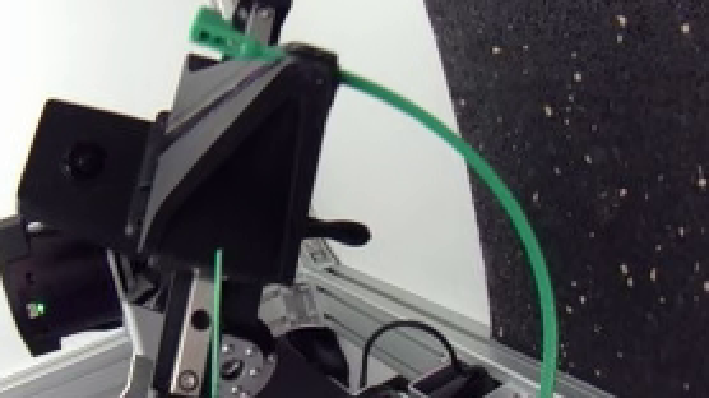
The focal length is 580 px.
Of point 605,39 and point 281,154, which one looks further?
point 605,39

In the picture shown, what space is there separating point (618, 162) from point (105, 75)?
59.1 centimetres

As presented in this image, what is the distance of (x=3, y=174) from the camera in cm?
61.0

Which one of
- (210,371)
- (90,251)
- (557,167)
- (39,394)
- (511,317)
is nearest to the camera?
(210,371)

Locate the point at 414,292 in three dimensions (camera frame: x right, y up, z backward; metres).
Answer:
(0.064, -0.096, -0.602)

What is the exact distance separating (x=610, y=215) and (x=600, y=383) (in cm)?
12.7

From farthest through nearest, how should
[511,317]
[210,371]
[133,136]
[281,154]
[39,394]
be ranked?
[39,394] → [511,317] → [133,136] → [210,371] → [281,154]

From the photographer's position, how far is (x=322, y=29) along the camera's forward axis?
57.8 centimetres

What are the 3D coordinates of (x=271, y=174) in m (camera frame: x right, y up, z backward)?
(-0.022, 0.007, -0.158)

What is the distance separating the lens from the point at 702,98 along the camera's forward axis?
9.85 inches

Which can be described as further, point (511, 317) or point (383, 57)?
point (383, 57)

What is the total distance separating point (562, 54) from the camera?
0.323 m

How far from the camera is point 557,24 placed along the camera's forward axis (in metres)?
0.317

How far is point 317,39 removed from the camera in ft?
1.959

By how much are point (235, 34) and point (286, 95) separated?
1.8 centimetres

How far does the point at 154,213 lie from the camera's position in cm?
15.9

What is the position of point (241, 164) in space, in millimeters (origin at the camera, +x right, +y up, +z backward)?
(-30, 9, -155)

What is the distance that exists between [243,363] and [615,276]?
23.6 cm

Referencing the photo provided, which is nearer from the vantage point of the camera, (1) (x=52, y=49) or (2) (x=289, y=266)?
(2) (x=289, y=266)

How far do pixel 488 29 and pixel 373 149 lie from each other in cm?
22.9

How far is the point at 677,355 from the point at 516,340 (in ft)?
0.530

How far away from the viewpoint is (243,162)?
0.508 ft

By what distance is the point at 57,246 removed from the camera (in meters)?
0.233
